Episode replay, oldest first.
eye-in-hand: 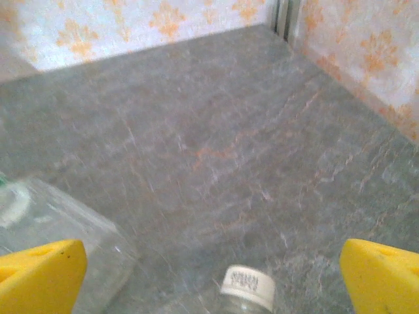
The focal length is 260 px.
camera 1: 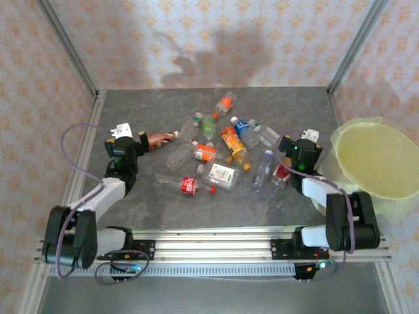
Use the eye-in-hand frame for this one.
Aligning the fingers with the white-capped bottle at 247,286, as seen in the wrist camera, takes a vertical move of 2 inches down.
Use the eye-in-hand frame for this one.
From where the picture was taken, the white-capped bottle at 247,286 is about 5 inches away.
